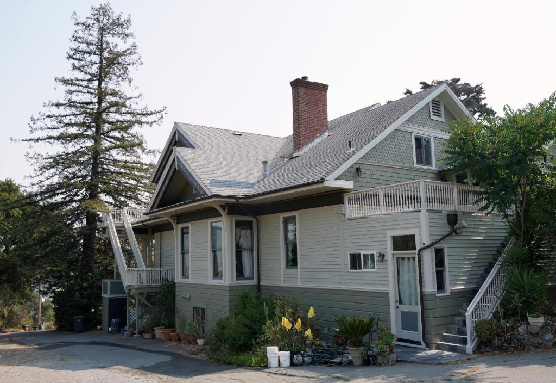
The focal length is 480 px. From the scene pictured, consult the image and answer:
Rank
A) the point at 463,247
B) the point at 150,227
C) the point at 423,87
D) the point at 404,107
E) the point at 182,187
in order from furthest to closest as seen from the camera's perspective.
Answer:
the point at 423,87 > the point at 150,227 > the point at 182,187 > the point at 404,107 > the point at 463,247

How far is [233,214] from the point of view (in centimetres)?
1628

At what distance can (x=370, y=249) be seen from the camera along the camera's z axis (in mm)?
12867

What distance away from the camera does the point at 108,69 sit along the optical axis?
30953mm

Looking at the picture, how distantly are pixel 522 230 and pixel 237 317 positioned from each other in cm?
818

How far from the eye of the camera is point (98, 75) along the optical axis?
1204 inches

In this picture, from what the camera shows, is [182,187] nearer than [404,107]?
No

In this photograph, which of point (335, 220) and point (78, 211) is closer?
point (335, 220)

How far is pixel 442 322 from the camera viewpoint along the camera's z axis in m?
11.6

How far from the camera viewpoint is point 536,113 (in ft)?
40.8

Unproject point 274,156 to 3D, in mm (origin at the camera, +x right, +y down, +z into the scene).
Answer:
(-149, -1476, 20344)

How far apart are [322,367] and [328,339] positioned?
105 inches

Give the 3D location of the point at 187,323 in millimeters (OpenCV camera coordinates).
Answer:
(-3374, 4913, 18016)

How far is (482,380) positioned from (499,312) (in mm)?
3368

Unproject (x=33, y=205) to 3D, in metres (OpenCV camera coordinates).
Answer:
(-14.86, 0.84, 29.33)

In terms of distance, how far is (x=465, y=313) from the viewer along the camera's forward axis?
452 inches

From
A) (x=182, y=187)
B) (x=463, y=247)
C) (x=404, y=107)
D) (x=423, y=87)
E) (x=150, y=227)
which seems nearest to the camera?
(x=463, y=247)

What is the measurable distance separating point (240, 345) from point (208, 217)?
17.5ft

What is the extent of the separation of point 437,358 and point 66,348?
44.6 feet

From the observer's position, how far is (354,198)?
13531 millimetres

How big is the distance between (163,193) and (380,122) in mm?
8886

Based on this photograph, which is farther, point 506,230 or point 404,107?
point 404,107

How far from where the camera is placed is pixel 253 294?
15.9m
